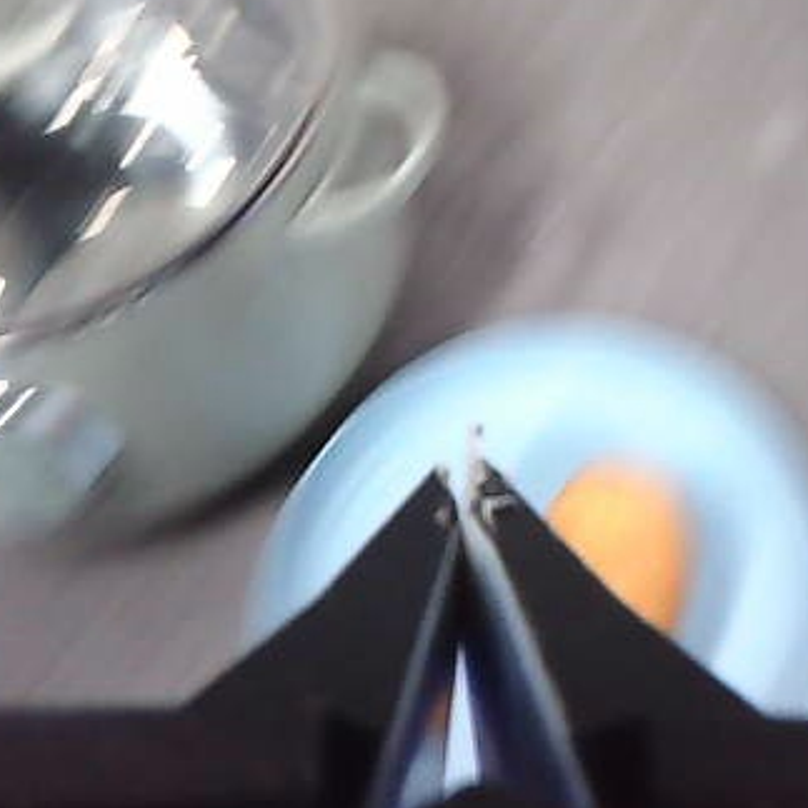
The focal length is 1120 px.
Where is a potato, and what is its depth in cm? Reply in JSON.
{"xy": [626, 539], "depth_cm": 36.0}
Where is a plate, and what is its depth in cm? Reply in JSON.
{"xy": [749, 481], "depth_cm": 41.3}
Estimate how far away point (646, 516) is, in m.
0.366
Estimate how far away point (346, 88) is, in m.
0.405
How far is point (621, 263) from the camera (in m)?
0.496
